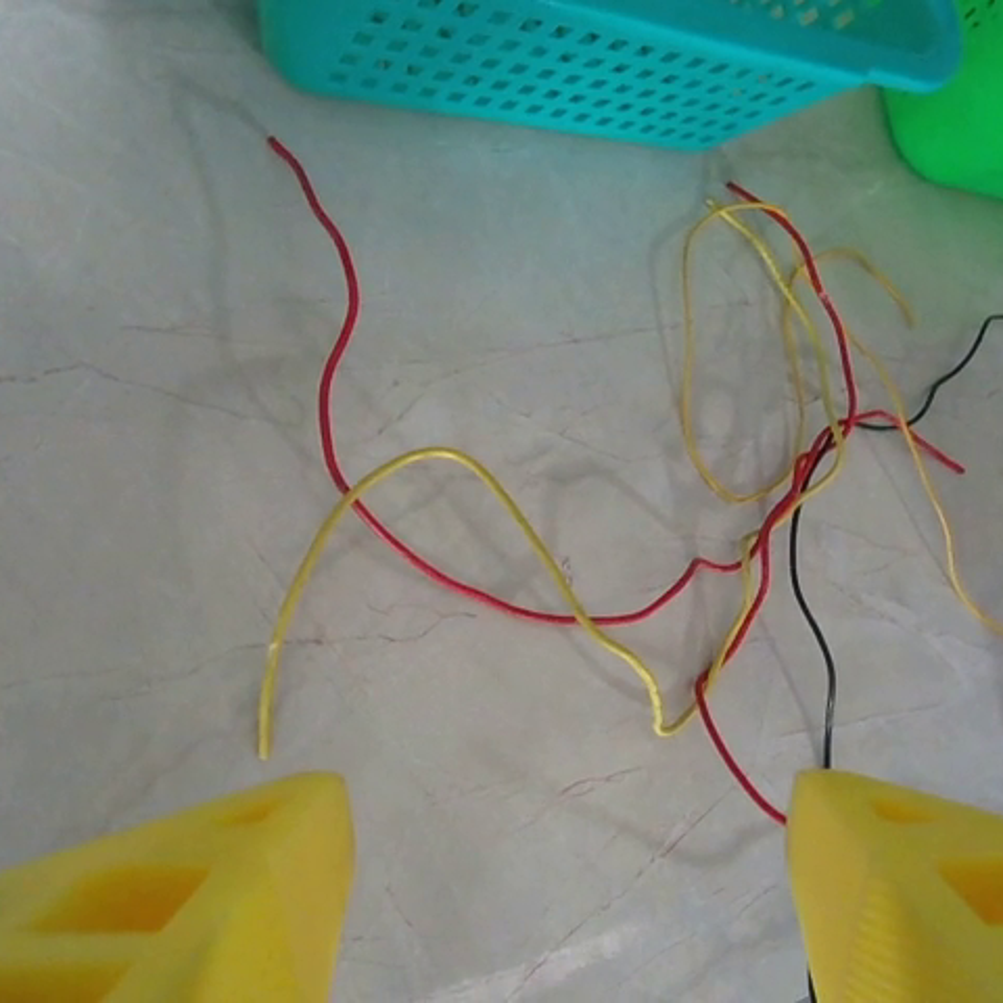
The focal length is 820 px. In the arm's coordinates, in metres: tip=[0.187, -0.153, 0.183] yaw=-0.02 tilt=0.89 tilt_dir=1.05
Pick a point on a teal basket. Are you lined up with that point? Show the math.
Teal basket: pixel (598, 76)
Going straight down, the gripper lands at: (267, 779)
Offset right in the image ≈ 0.073 m
Offset up in the image ≈ 0.228 m
Image right, in the arm's axes = (cos(yaw), sin(yaw)) = (cos(-0.02), sin(-0.02)) = (1.000, -0.020)
Image up, in the arm's axes = (-sin(yaw), cos(yaw)) = (0.020, 1.000)
Move = offset right × image right + offset up × image up = 0.073 × (1.000, -0.020) + 0.228 × (0.020, 1.000) = (0.078, 0.227) m
Target = tip + move = (0.187, -0.153) + (0.078, 0.227) = (0.265, 0.074) m
Distance to move = √(0.078² + 0.227²) = 0.240 m
Lined up (within 0.02 m)? 0.240 ≥ 0.02, so no
